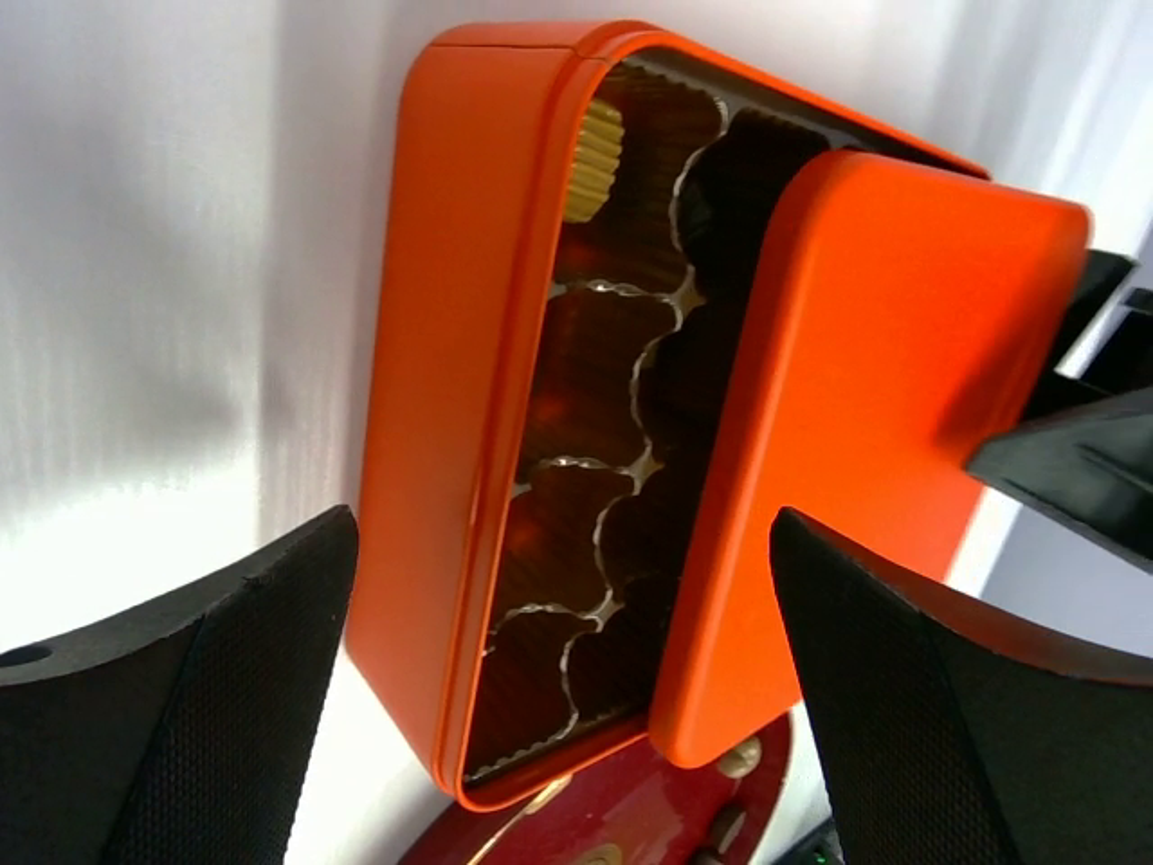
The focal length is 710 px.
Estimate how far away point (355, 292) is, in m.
0.165
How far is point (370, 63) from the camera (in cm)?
14.7
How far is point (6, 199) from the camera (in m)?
0.119
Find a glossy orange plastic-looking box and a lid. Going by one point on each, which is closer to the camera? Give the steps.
Glossy orange plastic-looking box: pixel (802, 305), depth ≈ 15.6 cm
Lid: pixel (914, 287), depth ≈ 18.2 cm
Depths: 15.6 < 18.2
Closer: glossy orange plastic-looking box
